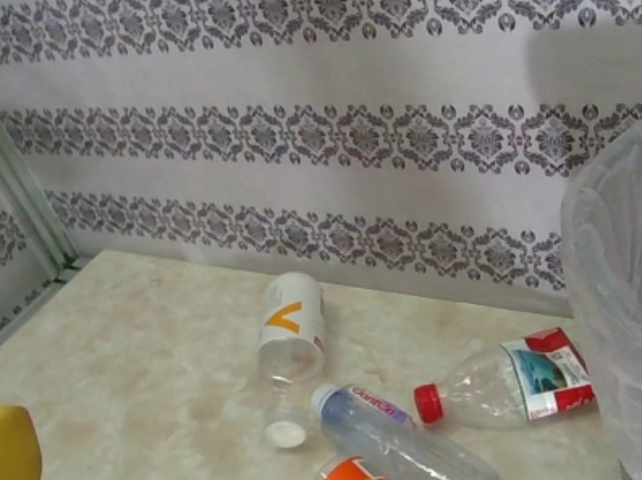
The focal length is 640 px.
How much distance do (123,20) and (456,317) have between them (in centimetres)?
46.9

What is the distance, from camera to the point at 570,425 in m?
0.542

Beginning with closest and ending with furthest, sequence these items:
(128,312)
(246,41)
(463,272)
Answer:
(246,41), (463,272), (128,312)

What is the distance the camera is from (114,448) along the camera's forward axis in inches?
26.02

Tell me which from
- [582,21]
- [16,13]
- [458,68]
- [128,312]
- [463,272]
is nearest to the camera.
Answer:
[582,21]

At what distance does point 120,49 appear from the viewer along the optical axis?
0.688m

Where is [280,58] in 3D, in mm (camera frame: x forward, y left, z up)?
(599, 38, 173)

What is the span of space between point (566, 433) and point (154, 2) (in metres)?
0.555

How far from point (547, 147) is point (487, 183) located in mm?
69

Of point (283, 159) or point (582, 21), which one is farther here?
point (283, 159)

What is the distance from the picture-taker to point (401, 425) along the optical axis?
1.753ft

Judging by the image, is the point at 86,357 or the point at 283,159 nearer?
the point at 283,159

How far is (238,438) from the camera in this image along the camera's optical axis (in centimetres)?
62.9

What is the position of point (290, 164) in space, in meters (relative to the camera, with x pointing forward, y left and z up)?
(0.683, 0.033, 0.082)

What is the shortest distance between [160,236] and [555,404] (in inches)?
22.09

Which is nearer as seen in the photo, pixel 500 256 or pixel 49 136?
pixel 500 256

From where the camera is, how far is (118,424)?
685 millimetres

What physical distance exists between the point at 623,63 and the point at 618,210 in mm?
162

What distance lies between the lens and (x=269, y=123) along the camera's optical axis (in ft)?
2.161

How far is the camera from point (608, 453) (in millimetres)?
515

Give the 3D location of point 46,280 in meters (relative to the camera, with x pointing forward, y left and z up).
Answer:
(1.011, 0.427, -0.062)

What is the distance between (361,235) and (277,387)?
190mm

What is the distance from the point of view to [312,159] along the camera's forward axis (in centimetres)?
66.2
